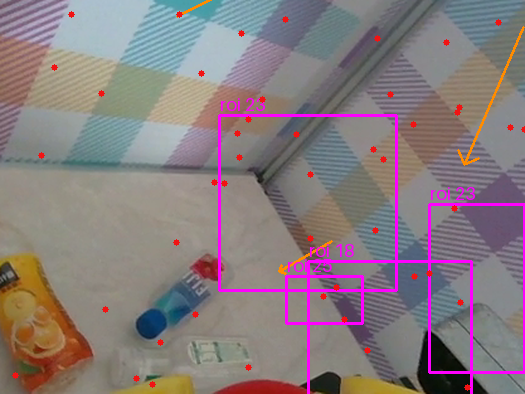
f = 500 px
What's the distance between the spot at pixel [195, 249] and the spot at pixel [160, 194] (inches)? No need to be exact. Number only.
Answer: 4
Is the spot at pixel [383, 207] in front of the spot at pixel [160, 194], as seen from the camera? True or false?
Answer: false
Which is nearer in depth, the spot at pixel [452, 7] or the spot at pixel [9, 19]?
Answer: spot at pixel [9, 19]
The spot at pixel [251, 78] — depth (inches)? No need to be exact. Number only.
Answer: 30
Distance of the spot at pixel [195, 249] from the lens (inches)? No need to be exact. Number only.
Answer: 28
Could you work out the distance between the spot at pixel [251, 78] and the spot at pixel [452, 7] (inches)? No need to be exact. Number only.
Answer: 13
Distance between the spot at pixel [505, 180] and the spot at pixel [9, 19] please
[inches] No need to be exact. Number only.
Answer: 27
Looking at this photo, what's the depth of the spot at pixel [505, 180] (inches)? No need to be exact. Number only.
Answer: 29
